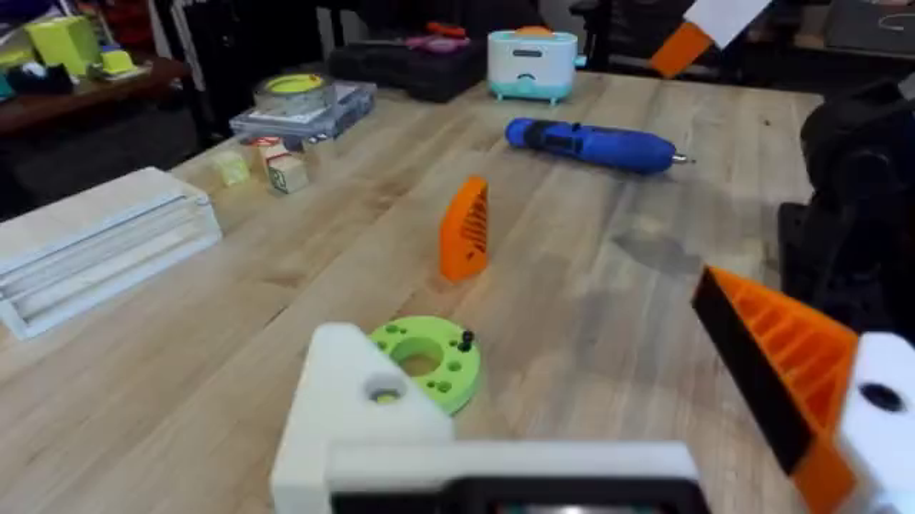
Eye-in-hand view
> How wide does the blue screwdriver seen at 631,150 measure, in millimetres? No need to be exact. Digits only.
43
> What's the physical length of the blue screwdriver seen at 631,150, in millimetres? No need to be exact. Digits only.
219
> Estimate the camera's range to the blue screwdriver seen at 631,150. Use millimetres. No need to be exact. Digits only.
593
